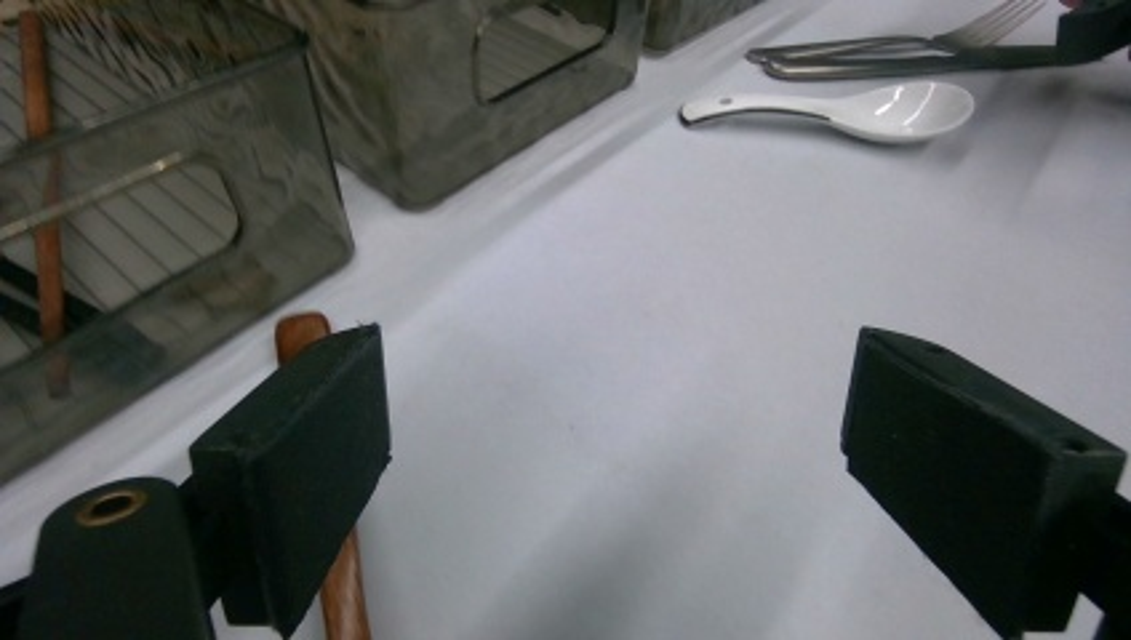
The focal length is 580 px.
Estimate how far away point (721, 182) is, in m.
0.249
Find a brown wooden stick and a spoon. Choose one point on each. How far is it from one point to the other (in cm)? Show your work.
Brown wooden stick: pixel (342, 585), depth ≈ 13.2 cm
Spoon: pixel (900, 113), depth ≈ 27.2 cm
Offset across the image ≈ 26.3 cm
Depth offset = 27.2 − 13.2 = 14.0 cm
Total distance = √(offset across the image² + depth offset²) = √(26.3² + 14.0²) = 29.8 cm
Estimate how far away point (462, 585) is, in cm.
14.1
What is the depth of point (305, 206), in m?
0.174
